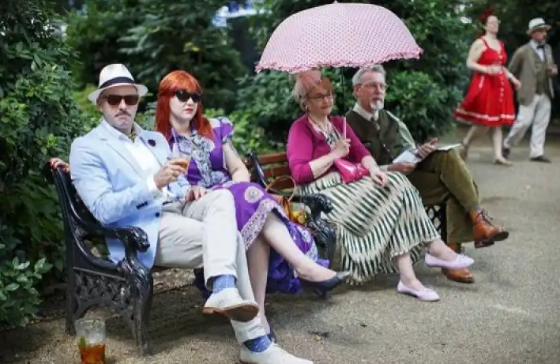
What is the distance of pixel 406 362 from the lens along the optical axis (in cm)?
412

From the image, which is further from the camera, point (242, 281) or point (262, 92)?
point (262, 92)

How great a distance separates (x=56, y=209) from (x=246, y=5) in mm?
6891

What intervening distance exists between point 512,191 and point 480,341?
5.11 metres

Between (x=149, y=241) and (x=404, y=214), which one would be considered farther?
(x=404, y=214)

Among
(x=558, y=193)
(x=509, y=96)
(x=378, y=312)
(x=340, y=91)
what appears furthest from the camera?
(x=509, y=96)

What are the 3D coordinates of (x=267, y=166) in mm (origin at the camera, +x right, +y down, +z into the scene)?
(-84, -100, 5527)

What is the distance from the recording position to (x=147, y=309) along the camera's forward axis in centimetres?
406

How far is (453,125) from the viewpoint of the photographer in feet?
28.2

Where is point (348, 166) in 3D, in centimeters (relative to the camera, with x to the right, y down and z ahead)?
(44, -10, 530)

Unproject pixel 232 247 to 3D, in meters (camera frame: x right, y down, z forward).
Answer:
(-0.23, 0.32, 4.03)

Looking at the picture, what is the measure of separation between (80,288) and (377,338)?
1609 millimetres

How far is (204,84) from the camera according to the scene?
389 inches

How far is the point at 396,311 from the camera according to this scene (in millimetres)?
4958

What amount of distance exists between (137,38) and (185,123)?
522cm

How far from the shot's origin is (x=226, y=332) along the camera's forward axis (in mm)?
4571

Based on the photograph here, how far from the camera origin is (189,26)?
9.59 m

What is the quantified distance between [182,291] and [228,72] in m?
4.92

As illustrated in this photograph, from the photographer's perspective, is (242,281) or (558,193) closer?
(242,281)

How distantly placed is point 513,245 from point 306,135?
2.35 metres

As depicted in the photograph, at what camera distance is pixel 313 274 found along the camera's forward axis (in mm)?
4386

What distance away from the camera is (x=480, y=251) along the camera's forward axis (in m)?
6.46

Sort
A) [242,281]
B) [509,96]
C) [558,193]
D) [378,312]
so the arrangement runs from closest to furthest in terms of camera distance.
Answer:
[242,281] → [378,312] → [558,193] → [509,96]
